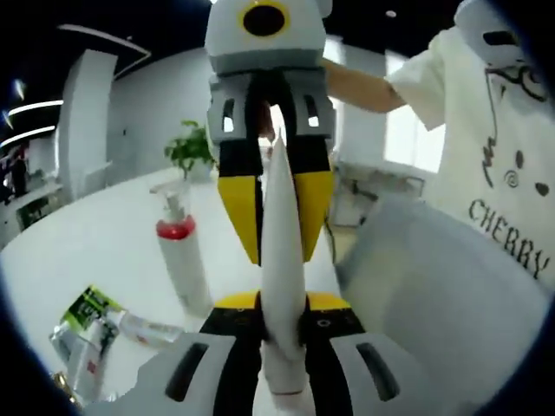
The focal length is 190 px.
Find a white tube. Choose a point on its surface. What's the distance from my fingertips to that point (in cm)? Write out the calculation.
Where the fingertips would meet: pixel (278, 279), depth ≈ 12.4 cm
White tube: pixel (283, 260), depth ≈ 8.1 cm
Ahead = object depth - fingertip depth = 8.1 - 12.4 = -4.3 cm
Right of the fingertips ≈ 0.3 cm
Down from the fingertips ≈ -2.7 cm
Distance = sqrt(ahead^2 + right^2 + down^2) = sqrt((-4.3)^2 + 0.3^2 + (-2.7)^2) = 5.1 cm
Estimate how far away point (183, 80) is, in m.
1.985
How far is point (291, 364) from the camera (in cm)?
7.4
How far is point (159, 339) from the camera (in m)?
0.123
